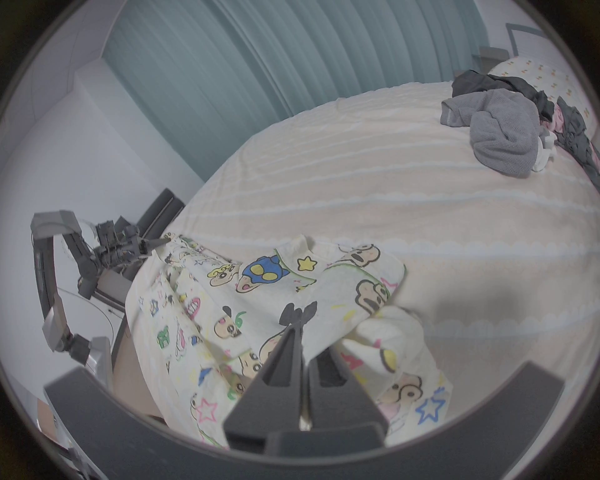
<question>Is it point x=291, y=98 or point x=342, y=180 that's closer to the camera?
(A) point x=291, y=98 (B) point x=342, y=180</question>
<answer>B</answer>
<question>Is it point x=178, y=172 or point x=428, y=184 that's closer to the camera?
(A) point x=428, y=184 (B) point x=178, y=172</question>
<answer>A</answer>
<question>Is it point x=267, y=156 or point x=389, y=157 that's closer to the camera?
(A) point x=389, y=157 (B) point x=267, y=156</question>
<answer>A</answer>
<question>Depth to point x=416, y=280, please.
(A) 5.0 inches (B) 2.8 inches</question>
<answer>A</answer>
<question>How far are point x=267, y=156 and point x=178, y=172 from each other?
(A) 45.9 inches (B) 78.6 inches</question>
<answer>B</answer>
<question>Measure point x=416, y=280 to point x=389, y=157, straight line.
(A) 4.8 inches (B) 15.6 inches (C) 28.2 inches (D) 8.7 inches</question>
<answer>D</answer>
